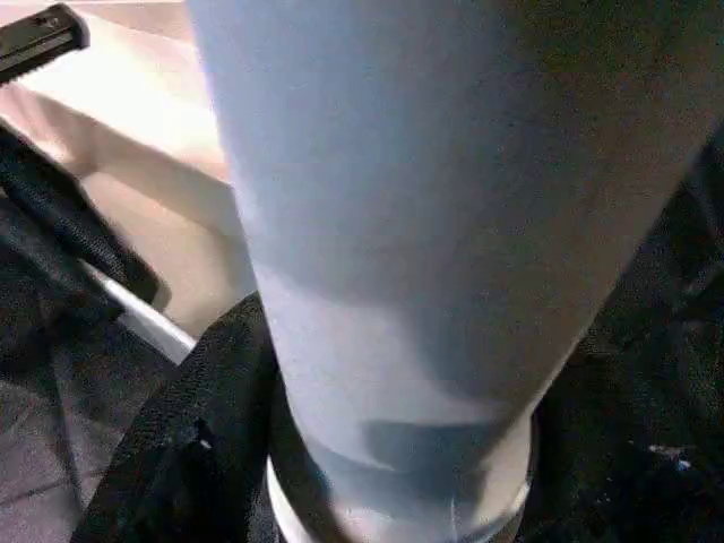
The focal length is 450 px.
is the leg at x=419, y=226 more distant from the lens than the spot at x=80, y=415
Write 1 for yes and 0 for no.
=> 0
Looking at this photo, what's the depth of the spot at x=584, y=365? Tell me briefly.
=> It's roughly 78 millimeters from the lens.
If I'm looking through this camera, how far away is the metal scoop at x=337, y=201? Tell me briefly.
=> I can't spot any metal scoop.
